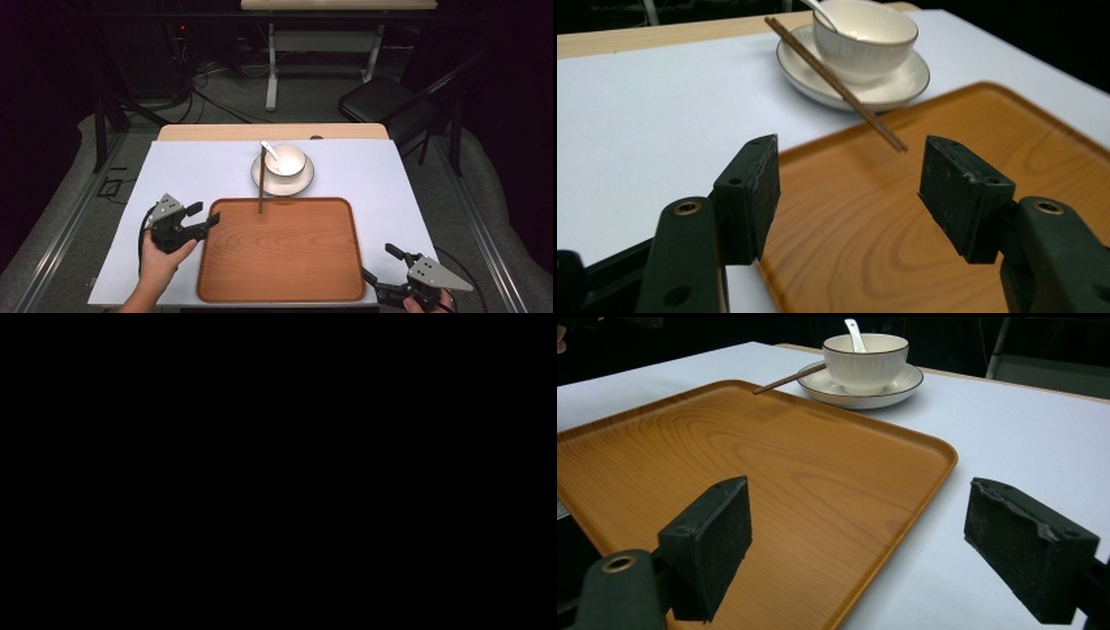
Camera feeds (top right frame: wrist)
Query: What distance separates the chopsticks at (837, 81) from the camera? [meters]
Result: 0.275 m
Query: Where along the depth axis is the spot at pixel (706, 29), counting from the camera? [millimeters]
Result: 422 mm
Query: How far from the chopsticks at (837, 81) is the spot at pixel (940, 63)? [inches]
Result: 8.9 in
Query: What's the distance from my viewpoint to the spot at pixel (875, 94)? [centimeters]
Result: 32.6 cm
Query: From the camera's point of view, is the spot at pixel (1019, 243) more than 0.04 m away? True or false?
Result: true
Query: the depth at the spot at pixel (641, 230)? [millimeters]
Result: 184 mm
